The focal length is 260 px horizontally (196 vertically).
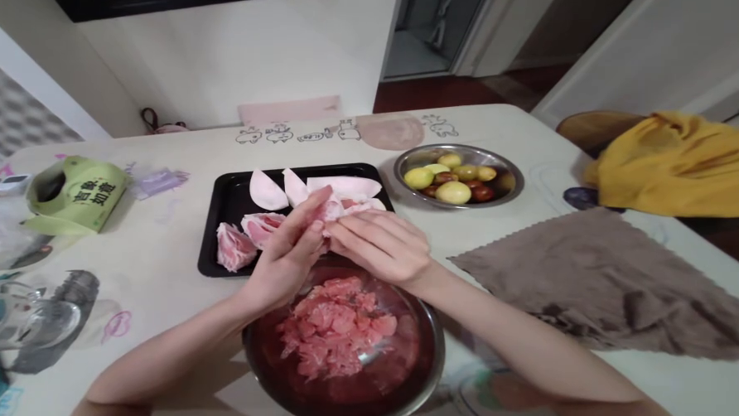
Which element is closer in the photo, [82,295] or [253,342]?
[253,342]

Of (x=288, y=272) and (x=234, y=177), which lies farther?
(x=234, y=177)

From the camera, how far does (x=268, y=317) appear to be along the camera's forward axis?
324mm

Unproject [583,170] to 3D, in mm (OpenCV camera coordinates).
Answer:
(387, -96, 649)

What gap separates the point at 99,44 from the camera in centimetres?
64.2

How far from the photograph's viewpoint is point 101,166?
40.8 cm

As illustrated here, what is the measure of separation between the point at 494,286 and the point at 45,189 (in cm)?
81.3

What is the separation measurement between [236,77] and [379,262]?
1123mm

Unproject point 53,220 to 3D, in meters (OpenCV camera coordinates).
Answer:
(-0.559, 0.031, 0.324)

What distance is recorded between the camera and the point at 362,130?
2.250ft

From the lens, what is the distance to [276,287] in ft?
0.696

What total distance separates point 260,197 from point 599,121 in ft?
2.559

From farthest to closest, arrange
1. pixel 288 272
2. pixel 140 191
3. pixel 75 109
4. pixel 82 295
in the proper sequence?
pixel 75 109, pixel 140 191, pixel 82 295, pixel 288 272

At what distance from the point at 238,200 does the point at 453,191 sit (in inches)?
14.63

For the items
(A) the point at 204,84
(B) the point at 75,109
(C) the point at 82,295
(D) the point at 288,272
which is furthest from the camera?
(A) the point at 204,84

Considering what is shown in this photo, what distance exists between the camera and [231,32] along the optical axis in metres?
0.774

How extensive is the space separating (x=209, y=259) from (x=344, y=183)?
0.296 metres

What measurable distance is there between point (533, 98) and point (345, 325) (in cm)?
279.6

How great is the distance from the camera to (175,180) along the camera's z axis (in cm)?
47.8

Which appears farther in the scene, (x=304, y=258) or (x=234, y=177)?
(x=234, y=177)

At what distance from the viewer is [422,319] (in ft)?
1.081

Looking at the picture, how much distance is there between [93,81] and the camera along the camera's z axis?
2.443 ft

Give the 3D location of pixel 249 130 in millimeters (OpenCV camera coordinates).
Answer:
(-319, -280, 646)
